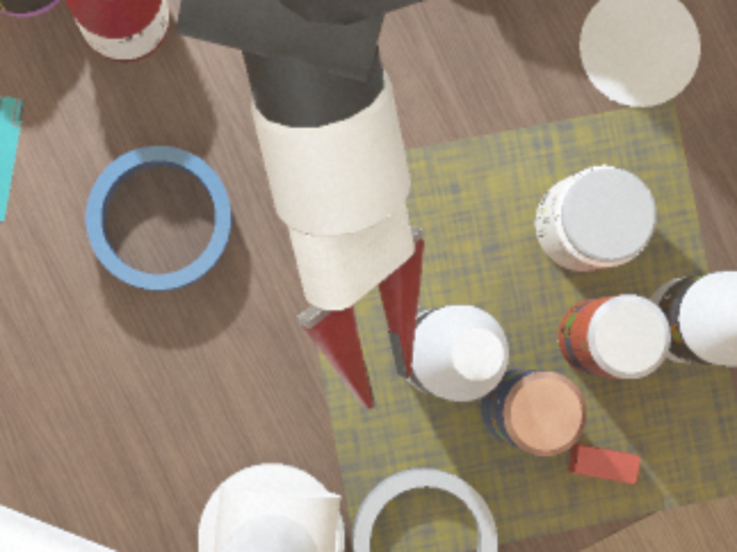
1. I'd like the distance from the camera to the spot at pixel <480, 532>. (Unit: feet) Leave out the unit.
4.6
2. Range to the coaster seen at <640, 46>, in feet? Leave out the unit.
4.7
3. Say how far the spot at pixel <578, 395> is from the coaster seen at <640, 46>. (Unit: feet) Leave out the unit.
0.9
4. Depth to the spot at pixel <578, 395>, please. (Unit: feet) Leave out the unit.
4.3
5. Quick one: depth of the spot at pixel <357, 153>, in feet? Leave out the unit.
3.4
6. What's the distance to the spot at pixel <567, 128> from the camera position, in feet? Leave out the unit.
4.7
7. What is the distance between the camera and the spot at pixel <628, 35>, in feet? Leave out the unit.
4.7
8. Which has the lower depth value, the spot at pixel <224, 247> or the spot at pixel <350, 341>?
spot at pixel <350, 341>
